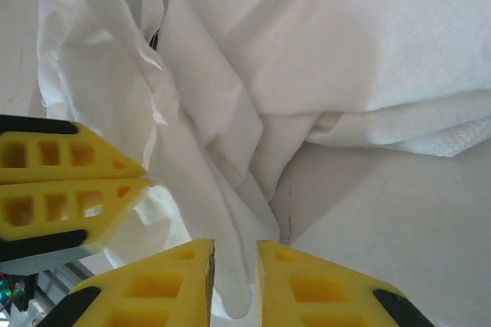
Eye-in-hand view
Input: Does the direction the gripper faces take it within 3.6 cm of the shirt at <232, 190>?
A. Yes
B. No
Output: A
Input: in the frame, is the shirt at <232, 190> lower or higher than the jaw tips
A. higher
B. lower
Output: A
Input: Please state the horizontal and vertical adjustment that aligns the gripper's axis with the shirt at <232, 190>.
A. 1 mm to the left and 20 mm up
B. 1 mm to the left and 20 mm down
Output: B
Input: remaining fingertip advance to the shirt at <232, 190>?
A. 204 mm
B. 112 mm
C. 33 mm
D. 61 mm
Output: D
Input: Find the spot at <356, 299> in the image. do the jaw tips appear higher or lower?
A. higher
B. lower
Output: A
